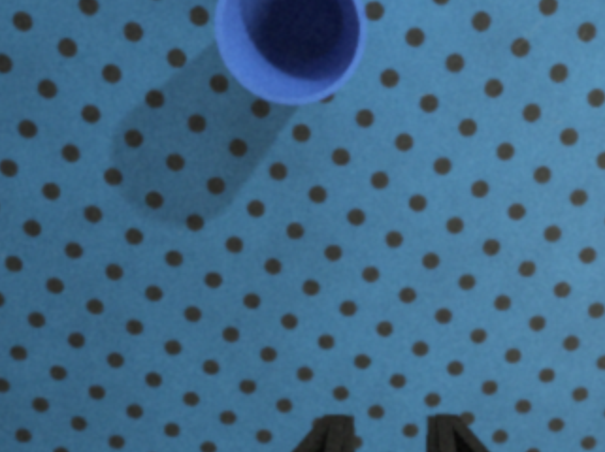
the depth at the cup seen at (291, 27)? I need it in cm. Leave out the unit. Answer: 40.1
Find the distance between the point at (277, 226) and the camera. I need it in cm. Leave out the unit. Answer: 44.0
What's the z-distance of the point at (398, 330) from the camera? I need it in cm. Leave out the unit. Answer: 45.4
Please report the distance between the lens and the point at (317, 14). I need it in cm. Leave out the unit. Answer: 39.7
